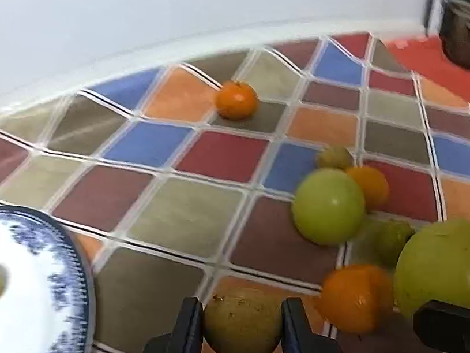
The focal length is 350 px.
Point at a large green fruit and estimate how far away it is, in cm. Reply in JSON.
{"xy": [454, 262], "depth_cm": 11.3}
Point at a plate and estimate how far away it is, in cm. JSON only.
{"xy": [38, 350], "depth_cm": 17.0}
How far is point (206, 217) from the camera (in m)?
0.252
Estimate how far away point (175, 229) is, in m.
0.244
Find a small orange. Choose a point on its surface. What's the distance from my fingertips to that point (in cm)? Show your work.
Where the fingertips would meet: pixel (240, 309), depth ≈ 13.1 cm
Small orange: pixel (237, 100), depth ≈ 33.1 cm
Ahead = object depth - fingertip depth = 33.1 - 13.1 = 20.0 cm
Right of the fingertips ≈ -0.4 cm
Down from the fingertips ≈ -14.8 cm
Total distance = √(ahead² + right² + down²) = √(20.0² + (-0.4)² + (-14.8)²) = 24.9 cm
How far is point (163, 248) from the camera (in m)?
0.232
